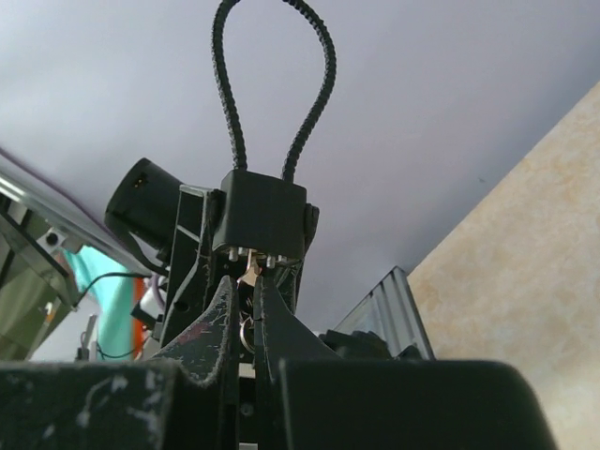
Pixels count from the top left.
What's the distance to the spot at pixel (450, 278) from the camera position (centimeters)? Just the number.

62.8

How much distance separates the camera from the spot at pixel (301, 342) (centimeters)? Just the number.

8.6

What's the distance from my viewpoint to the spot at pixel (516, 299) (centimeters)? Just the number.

49.5

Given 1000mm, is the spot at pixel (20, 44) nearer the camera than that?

Yes

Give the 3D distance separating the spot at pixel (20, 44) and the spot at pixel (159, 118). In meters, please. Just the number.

0.258

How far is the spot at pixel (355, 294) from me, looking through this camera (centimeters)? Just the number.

81.3

